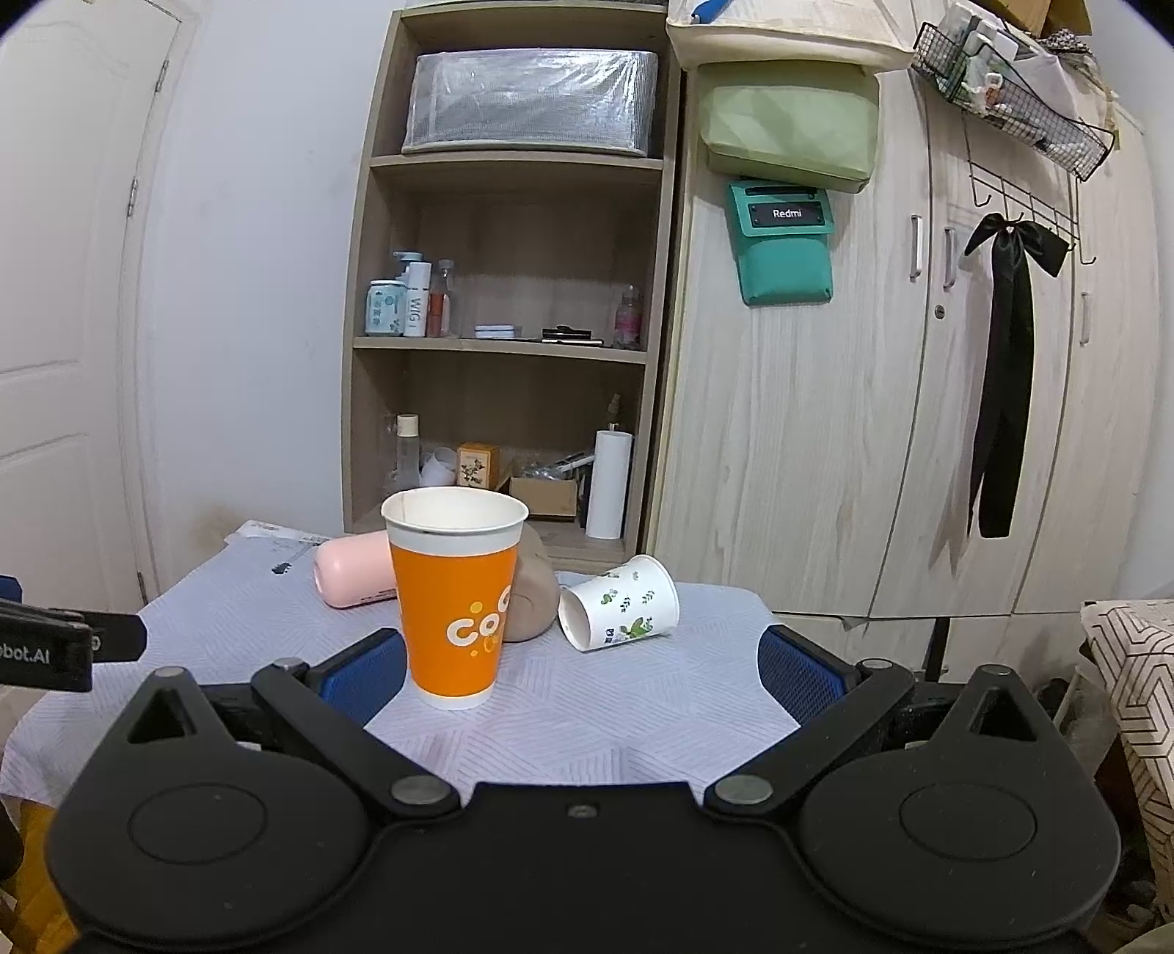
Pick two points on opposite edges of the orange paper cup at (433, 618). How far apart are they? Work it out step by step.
True size ≈ 14.2 cm
Edge pixels: (419, 691), (459, 486)
Apparent size = √((459 - 419)² + (691 - 486)²) = 209 px
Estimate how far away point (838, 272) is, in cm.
66.2
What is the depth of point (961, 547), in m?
0.773
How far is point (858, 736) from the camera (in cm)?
6.5
